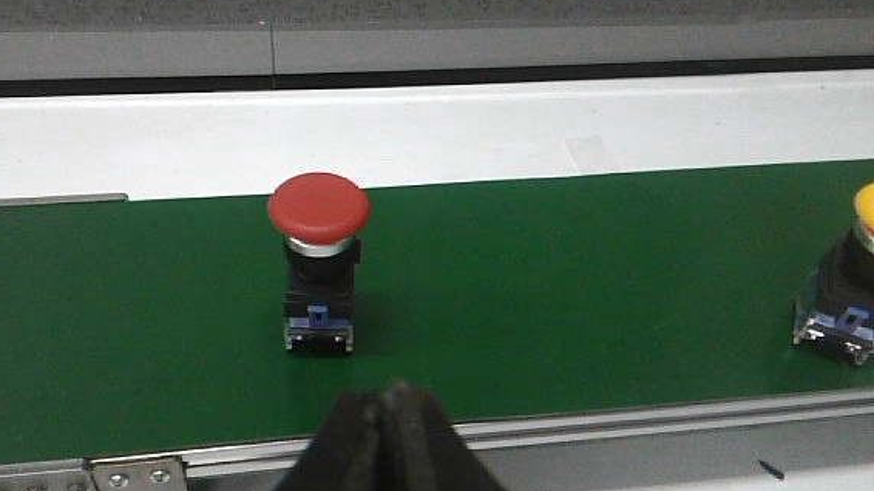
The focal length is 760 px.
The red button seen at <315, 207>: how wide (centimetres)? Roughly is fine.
4 centimetres
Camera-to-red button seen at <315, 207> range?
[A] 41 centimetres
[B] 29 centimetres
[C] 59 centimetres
[B]
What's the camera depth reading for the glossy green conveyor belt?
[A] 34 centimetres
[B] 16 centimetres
[A]
